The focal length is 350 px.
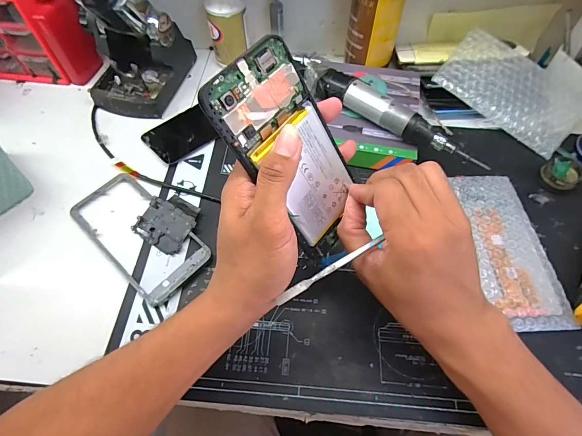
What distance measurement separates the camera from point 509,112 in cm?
42.3

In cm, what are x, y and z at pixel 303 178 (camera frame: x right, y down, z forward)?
(0.9, -3.0, 26.2)

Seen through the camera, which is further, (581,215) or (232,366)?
(581,215)

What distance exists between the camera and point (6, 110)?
48.0 cm

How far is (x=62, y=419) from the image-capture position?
230mm

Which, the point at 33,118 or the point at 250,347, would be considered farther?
the point at 33,118

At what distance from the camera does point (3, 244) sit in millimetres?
368

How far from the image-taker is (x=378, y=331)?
1.050 feet

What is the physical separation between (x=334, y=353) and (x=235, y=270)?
13.9cm

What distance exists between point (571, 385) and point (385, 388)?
0.159 meters

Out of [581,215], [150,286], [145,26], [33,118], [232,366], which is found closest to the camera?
[232,366]

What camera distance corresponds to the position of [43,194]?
1.343 feet

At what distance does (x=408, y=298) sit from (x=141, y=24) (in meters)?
0.422

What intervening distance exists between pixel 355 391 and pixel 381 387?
0.022 metres

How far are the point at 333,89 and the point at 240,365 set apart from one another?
313 mm

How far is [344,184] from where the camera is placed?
0.948ft

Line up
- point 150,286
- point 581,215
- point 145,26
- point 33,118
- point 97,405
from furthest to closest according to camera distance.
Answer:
1. point 33,118
2. point 145,26
3. point 581,215
4. point 150,286
5. point 97,405

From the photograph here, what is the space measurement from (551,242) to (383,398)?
0.240m

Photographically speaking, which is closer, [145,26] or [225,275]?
[225,275]

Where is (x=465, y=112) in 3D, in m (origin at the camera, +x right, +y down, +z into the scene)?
(0.226, -0.137, 0.454)

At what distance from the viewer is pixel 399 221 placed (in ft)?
0.757

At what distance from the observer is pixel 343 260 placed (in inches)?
10.03

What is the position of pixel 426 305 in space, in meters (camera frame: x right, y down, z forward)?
(0.091, 0.059, 0.236)
